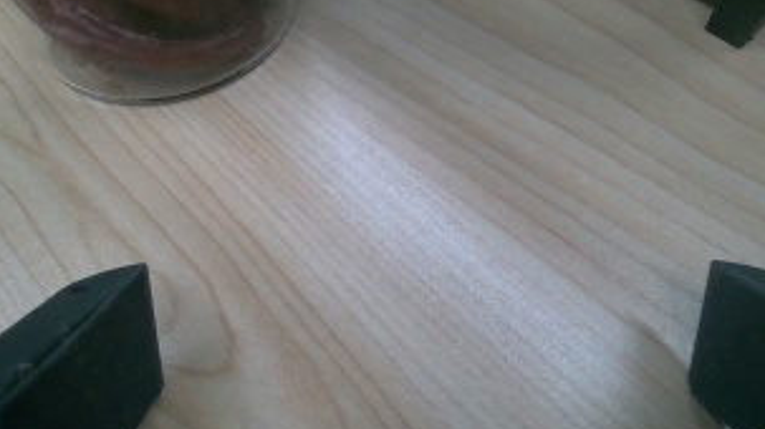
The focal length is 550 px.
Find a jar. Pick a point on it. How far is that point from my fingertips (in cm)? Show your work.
Where the fingertips would meet: at (413, 274), depth ≈ 11.2 cm
Jar: at (160, 13), depth ≈ 11.0 cm
Forward = object depth - fingertip depth = 11.0 - 11.2 = -0.2 cm
Right of the fingertips ≈ -5.1 cm
Down from the fingertips ≈ -5.2 cm
Straight-line distance = sqrt(forward^2 + right^2 + down^2) = sqrt((-0.2)^2 + (-5.1)^2 + (-5.2)^2) = 7.3 cm
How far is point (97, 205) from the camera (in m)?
0.112
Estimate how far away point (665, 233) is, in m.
0.108
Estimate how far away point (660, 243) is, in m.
0.107
